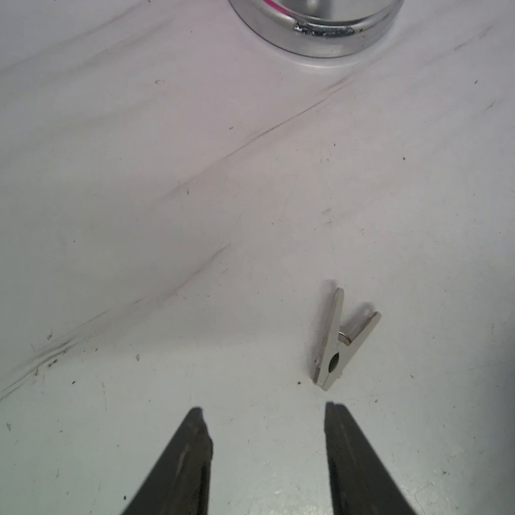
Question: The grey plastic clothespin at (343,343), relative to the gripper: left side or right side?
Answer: Right.

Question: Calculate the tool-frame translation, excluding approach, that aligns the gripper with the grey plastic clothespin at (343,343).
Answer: 5.3cm to the right and 5.0cm down.

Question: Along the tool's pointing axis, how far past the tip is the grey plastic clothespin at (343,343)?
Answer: About 8.1cm.

